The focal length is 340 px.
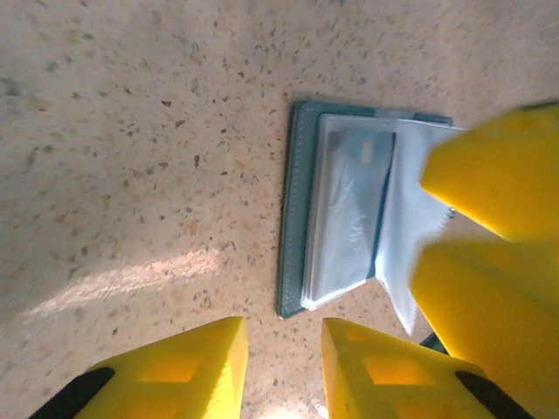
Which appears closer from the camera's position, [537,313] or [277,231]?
[537,313]

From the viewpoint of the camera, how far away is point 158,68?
10.4cm

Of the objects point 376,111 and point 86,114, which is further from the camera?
point 376,111

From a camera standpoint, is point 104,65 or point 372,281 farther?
point 372,281

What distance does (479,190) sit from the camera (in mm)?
106

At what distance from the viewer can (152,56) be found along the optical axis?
10.2 centimetres

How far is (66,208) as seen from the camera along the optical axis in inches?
3.82

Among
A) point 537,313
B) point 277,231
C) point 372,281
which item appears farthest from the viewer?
point 372,281

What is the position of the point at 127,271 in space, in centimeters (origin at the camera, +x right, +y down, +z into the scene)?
(-5.1, 2.1, 11.4)

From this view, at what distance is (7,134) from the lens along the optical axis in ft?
0.276

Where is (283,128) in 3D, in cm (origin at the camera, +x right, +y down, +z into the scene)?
(0.2, -3.4, 14.4)

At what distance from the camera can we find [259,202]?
0.146m

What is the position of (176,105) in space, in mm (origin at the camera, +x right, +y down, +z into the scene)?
(-34, -34, 111)

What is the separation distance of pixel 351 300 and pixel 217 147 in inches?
5.57

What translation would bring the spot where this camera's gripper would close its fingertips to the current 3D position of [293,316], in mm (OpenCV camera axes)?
(6, 23, 88)

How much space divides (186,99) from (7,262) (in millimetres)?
70

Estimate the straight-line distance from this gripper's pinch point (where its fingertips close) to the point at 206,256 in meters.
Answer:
0.053

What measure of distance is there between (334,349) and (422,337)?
298mm

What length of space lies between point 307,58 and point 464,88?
17.0 centimetres

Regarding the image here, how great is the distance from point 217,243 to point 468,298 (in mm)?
95

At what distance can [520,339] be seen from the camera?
5.4cm

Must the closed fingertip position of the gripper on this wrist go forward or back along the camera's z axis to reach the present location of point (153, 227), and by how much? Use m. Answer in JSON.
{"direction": "forward", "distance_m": 0.023}

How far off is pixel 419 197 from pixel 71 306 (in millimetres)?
168

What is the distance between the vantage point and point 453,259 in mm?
64

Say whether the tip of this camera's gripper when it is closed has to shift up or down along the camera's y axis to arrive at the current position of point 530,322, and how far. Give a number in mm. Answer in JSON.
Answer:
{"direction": "up", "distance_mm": 17}

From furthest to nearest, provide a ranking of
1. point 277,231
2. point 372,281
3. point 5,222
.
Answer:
point 372,281 > point 277,231 > point 5,222

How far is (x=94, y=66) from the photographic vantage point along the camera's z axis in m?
0.093
